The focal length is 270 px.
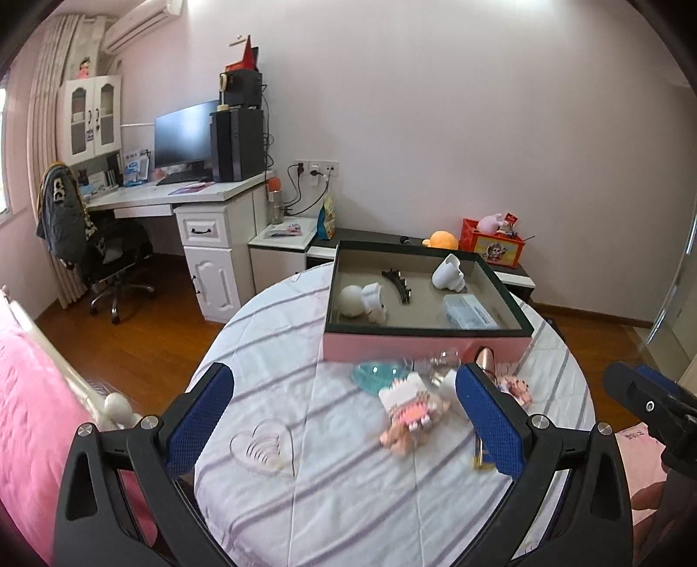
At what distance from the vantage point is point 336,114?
1.20 m

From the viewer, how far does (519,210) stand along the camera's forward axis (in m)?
1.28

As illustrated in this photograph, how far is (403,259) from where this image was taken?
0.49 m

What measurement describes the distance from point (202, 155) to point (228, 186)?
17.57 inches

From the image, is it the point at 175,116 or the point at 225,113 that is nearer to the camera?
the point at 225,113

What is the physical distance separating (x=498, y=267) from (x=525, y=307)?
948 mm

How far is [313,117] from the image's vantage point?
1.22m

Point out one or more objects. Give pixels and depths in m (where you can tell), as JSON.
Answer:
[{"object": "round striped table", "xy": [305, 458], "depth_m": 0.211}, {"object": "clear heart-shaped dish", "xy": [262, 445]}, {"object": "office chair", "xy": [110, 267]}, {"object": "black hair clip", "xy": [397, 284], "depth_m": 0.451}, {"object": "white round gadget", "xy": [357, 302], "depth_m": 0.362}, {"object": "pink box", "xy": [427, 345], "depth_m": 0.298}]

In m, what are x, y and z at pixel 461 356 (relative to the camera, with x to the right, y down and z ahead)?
(0.149, 0.087, 0.304)

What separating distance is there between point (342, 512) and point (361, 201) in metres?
1.44

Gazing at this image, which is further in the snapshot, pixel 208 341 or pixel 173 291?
pixel 173 291

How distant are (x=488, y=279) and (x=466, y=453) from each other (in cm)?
31.5

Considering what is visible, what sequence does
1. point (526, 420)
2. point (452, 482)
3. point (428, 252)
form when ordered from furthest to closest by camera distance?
point (428, 252) > point (452, 482) > point (526, 420)

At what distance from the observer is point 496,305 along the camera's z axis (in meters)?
0.39

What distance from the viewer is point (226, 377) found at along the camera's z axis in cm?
10.0

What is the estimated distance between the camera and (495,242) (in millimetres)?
1207

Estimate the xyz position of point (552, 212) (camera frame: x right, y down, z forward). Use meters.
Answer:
(1.294, -0.460, 1.227)

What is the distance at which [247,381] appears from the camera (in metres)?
0.28
